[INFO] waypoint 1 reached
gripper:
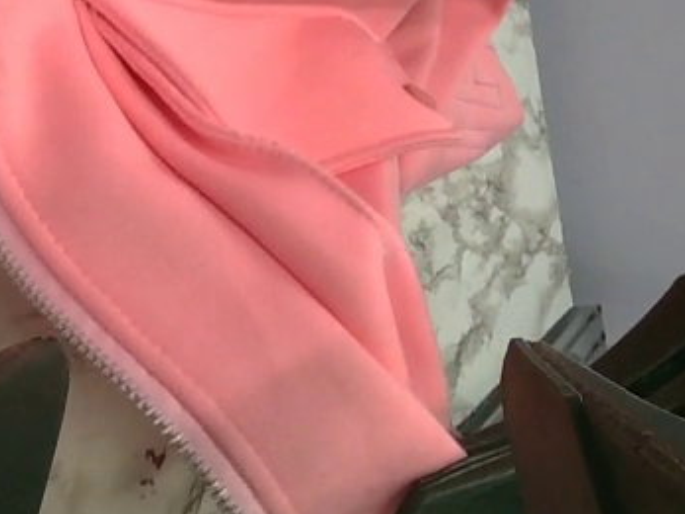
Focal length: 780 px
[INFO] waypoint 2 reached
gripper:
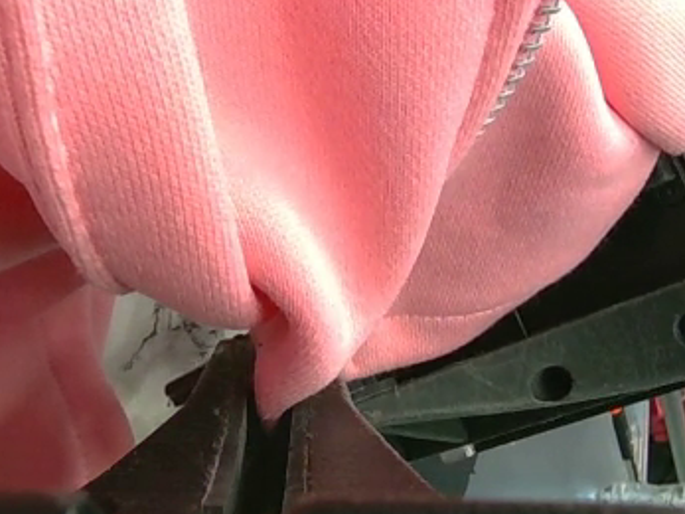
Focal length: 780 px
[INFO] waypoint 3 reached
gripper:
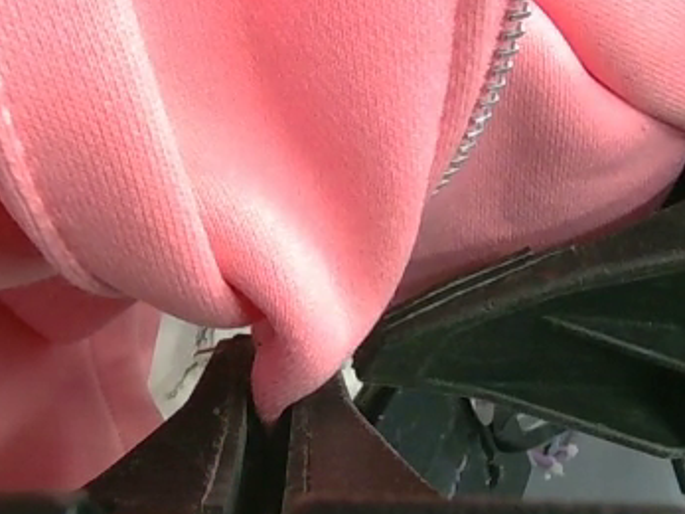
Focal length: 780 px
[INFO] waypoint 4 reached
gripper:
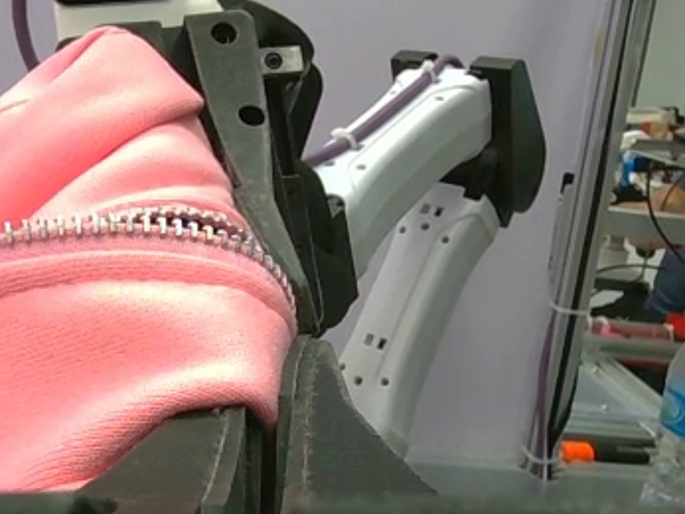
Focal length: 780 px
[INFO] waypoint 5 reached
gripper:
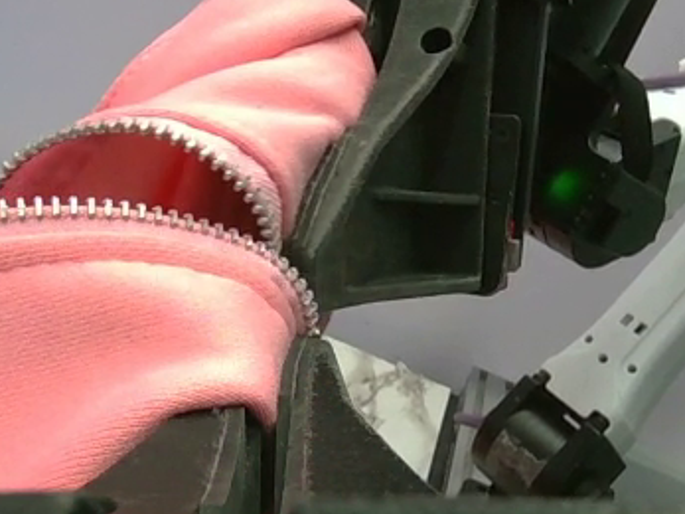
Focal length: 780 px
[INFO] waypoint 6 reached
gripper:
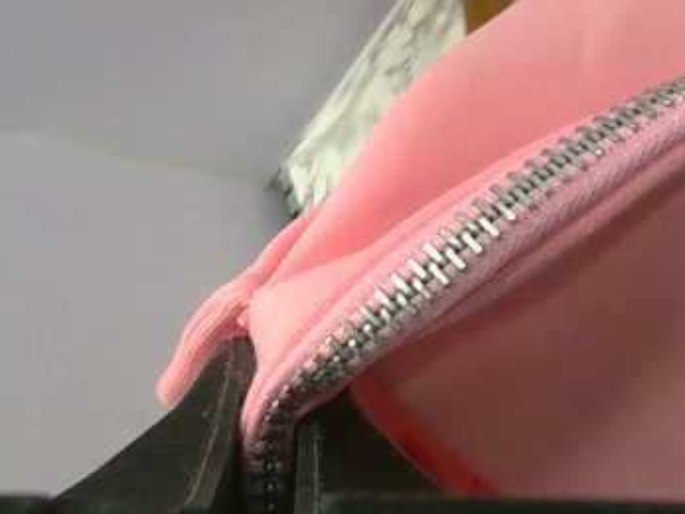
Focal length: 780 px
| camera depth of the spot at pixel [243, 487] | 9.0 centimetres |
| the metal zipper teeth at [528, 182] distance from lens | 10.5 centimetres |
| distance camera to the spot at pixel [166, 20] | 60.5 centimetres |
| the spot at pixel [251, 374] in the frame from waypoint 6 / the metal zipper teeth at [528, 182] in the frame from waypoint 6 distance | 5.0 centimetres |
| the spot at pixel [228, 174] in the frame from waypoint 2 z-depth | 8.4 centimetres |
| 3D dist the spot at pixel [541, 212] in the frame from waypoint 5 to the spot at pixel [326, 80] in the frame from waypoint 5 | 17.8 centimetres |
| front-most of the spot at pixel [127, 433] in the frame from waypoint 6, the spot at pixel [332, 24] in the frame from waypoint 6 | the spot at pixel [127, 433] in the frame from waypoint 6 |
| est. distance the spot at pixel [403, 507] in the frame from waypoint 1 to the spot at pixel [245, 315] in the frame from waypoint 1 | 6.6 centimetres |
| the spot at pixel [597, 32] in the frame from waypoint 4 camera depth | 77.0 centimetres |
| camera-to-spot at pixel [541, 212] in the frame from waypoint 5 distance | 32.6 centimetres |
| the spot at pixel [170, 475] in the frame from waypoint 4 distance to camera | 8.1 centimetres |
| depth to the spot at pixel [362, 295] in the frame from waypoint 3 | 10.8 centimetres |
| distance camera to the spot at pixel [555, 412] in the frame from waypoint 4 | 82.7 centimetres |
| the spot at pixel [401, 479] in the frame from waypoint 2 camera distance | 8.1 centimetres |
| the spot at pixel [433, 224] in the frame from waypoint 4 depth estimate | 54.6 centimetres |
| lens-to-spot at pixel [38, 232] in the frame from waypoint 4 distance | 11.6 centimetres |
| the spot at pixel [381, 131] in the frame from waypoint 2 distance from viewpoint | 9.0 centimetres |
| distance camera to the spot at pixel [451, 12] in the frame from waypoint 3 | 9.0 centimetres |
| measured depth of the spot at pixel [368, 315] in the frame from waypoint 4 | 53.9 centimetres |
